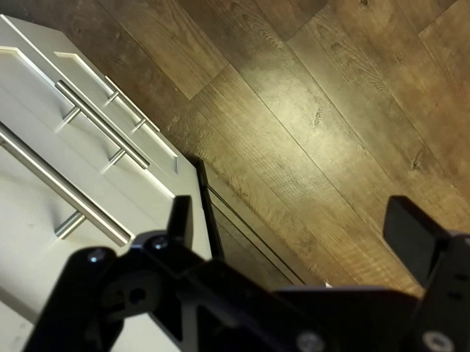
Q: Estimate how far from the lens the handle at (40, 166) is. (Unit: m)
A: Roughly 0.245m.
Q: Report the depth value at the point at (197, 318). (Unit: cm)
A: Looks like 9.7cm.
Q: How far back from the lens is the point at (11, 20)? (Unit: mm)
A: Estimated at 579mm.
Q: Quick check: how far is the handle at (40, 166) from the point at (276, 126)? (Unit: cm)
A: Roughly 88.2cm in a straight line.
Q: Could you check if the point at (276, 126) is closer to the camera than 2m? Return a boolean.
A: True
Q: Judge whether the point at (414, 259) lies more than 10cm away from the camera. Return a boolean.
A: True
